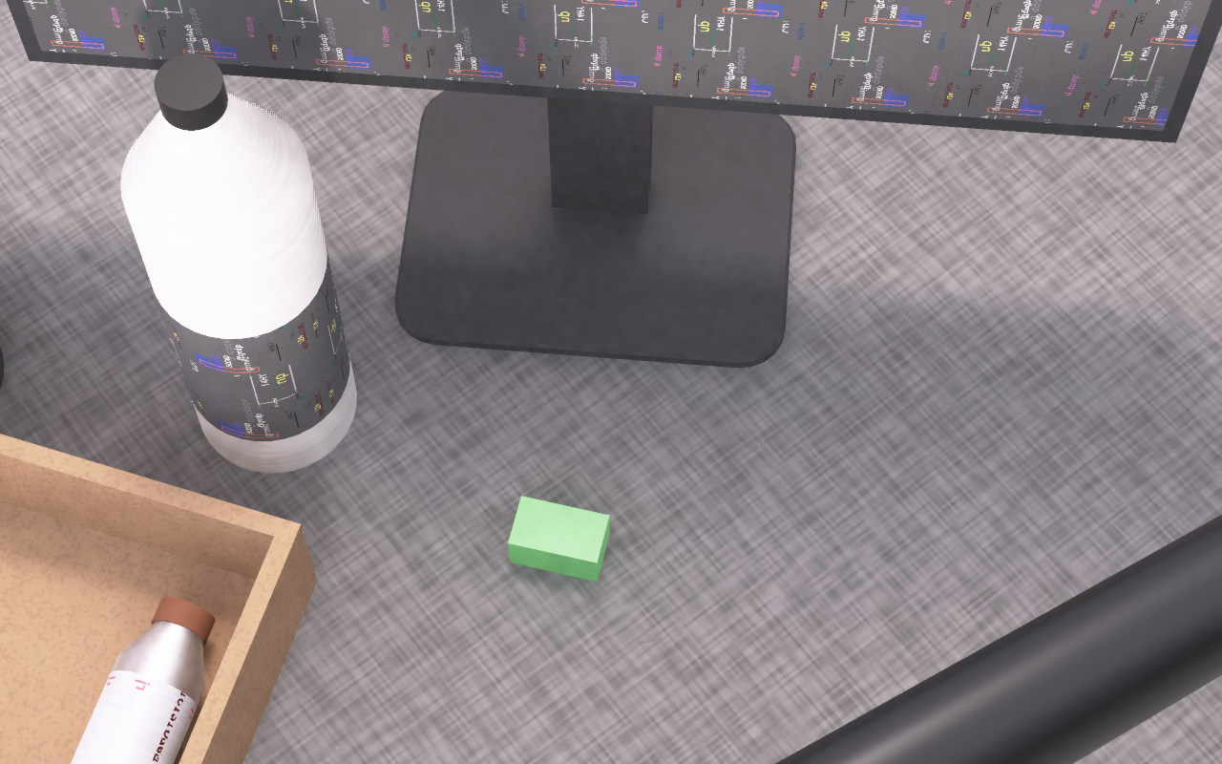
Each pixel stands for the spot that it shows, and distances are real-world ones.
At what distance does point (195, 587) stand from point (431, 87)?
293mm

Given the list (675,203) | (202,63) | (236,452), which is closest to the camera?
(202,63)

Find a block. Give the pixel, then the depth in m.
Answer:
[558, 539], 1.251 m

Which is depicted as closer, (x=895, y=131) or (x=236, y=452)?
(x=236, y=452)

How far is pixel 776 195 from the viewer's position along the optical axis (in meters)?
1.366

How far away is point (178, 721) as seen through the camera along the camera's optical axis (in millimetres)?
1194

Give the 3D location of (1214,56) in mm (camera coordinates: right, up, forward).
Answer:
(361, 194, 1422)

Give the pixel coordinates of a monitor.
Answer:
(705, 180)

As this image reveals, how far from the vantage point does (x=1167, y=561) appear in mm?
696

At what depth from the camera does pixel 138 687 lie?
1188mm

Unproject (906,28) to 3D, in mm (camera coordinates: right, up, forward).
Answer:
(145, 173, 1164)

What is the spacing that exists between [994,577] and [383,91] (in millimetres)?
460

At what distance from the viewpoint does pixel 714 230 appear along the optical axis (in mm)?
1355

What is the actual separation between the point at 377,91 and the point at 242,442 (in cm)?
25.7

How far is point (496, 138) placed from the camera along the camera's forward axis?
138.3 cm

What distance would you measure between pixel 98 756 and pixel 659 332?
0.382 meters

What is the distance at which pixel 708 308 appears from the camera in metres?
1.332

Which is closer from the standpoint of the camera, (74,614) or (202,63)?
(202,63)

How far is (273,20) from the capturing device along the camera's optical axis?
1.205 meters
